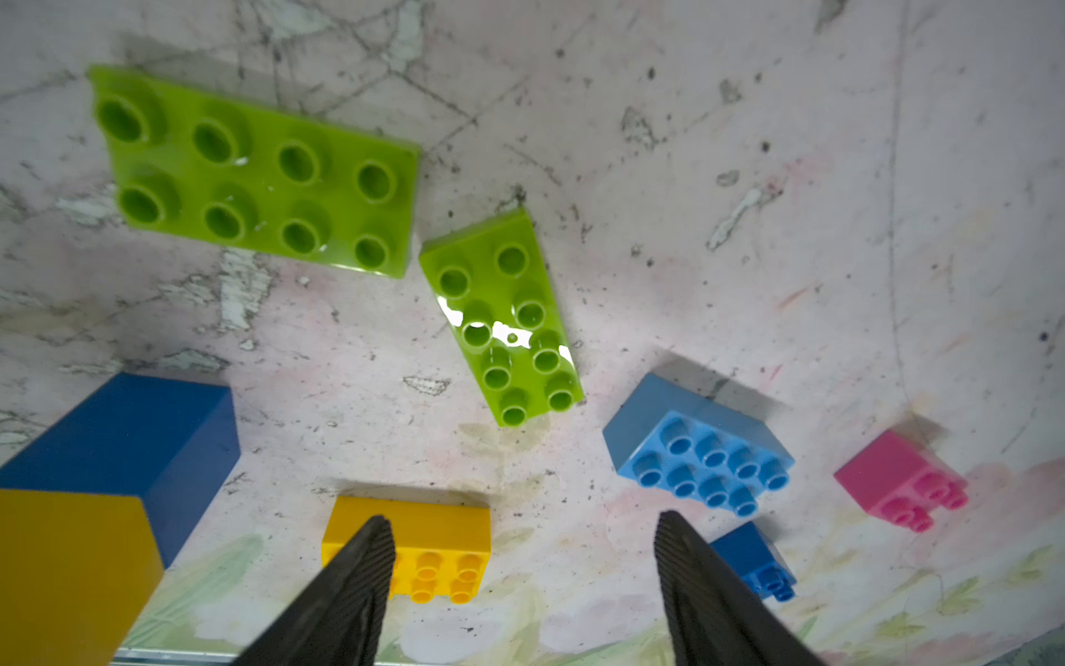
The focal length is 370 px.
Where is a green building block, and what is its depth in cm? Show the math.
Location: (238, 174)
Opposite edges: (233, 245), (259, 107)
Apparent span = sqrt((259 - 233)^2 + (245 - 107)^2) = 140 px
Real span ≈ 2.9 cm
Distance from the camera = focal length * real span / apparent span = 370 * 2.9 / 140 = 7.7 cm
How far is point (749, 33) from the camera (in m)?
0.089
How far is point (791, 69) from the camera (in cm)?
9.4
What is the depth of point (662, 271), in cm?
11.8
